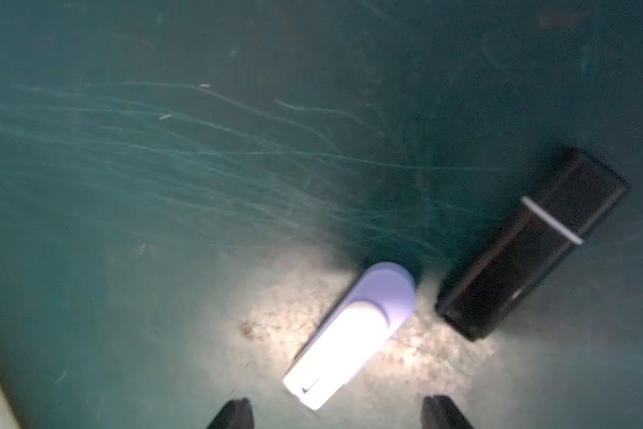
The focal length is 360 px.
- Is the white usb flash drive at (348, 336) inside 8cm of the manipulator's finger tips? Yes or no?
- Yes
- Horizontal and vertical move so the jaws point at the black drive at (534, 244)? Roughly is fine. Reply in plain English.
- I'd say 6cm to the right and 4cm up.
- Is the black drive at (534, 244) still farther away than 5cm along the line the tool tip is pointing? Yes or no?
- No
